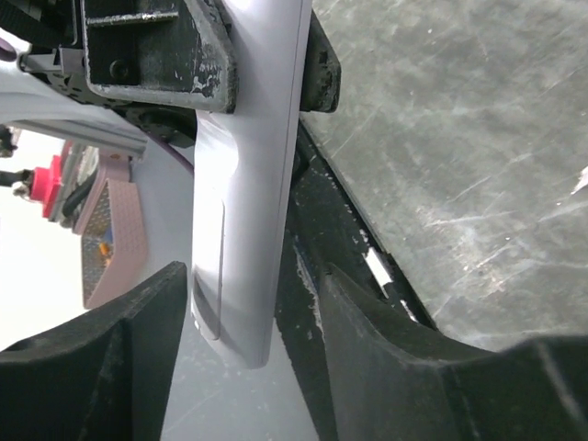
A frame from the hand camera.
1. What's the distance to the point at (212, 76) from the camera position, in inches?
3.7 inches.
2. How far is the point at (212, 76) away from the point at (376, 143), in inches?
9.1 inches.
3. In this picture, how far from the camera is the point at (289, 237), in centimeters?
35.7 centimeters.
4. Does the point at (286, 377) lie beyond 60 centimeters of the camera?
No.
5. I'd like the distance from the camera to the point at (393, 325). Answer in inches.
3.4 inches.
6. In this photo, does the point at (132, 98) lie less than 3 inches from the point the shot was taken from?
No.
